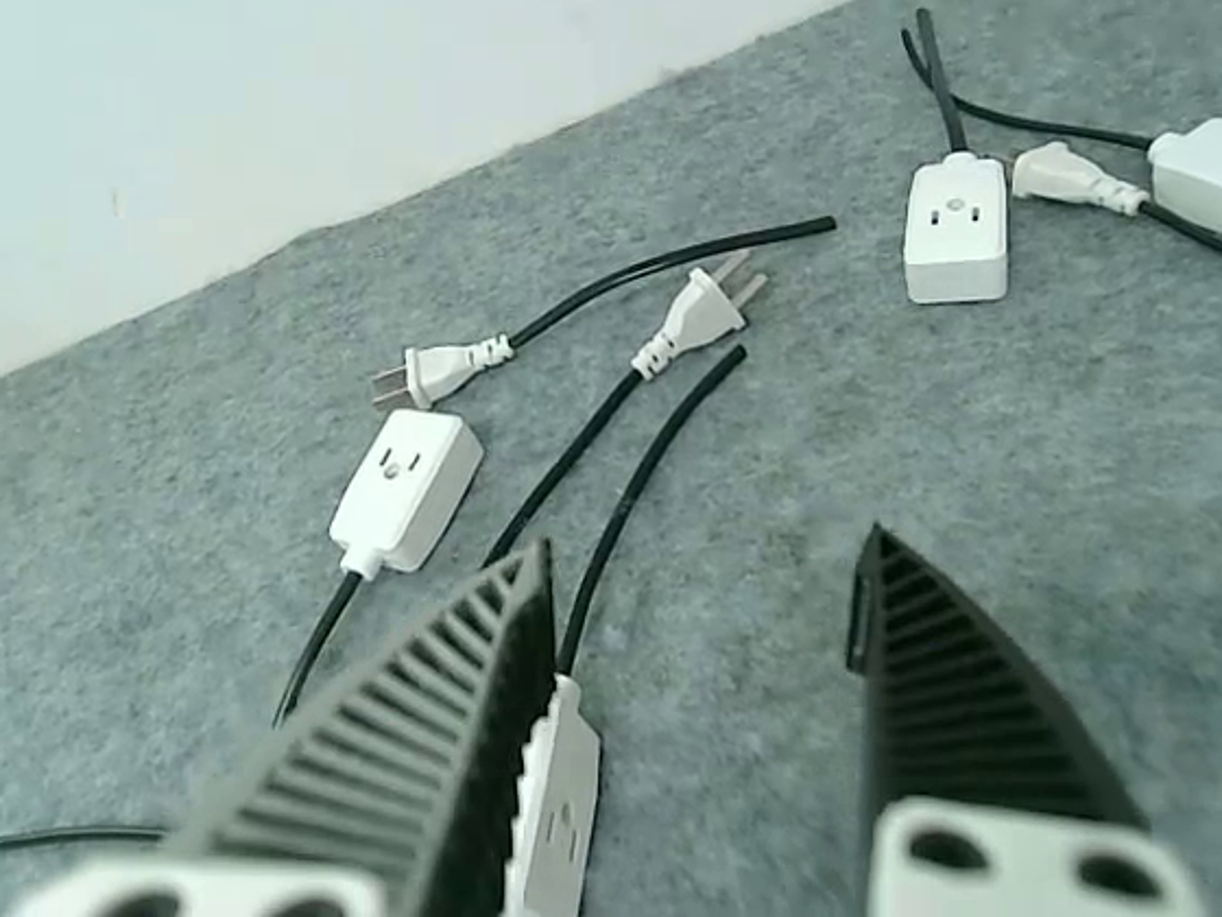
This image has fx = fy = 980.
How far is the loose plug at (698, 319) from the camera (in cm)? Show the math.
Actual size ≈ 2.0 cm
Opposite edges: (682, 291), (711, 342)
Size in the image = √((711 - 682)² + (342 - 291)²) = 59 px
Distance = focal length · actual size / size in the image = 980 · 2.0 / 59 = 33.2 cm
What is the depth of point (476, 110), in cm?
45.0
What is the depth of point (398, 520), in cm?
30.0
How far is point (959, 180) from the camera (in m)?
0.321
